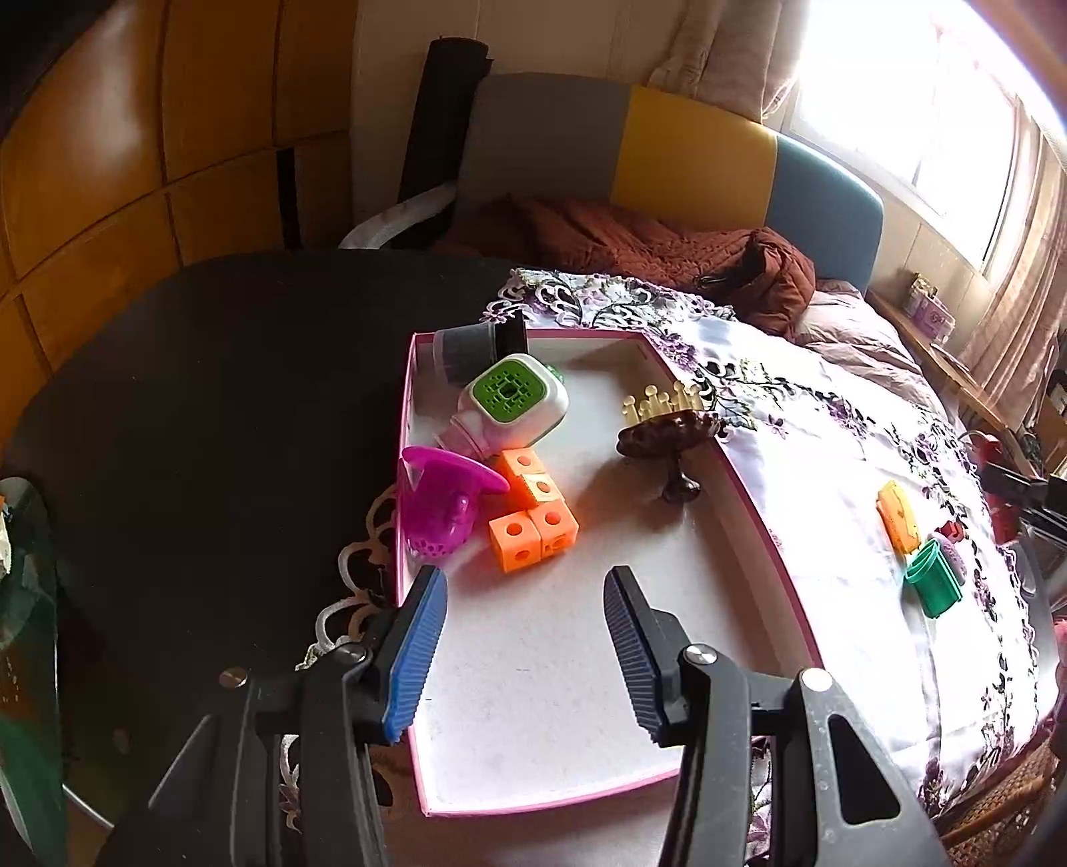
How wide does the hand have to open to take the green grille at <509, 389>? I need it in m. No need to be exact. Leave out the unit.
0.04
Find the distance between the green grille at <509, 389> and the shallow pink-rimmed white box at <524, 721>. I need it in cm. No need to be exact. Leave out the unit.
17
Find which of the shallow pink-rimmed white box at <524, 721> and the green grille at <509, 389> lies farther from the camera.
green grille
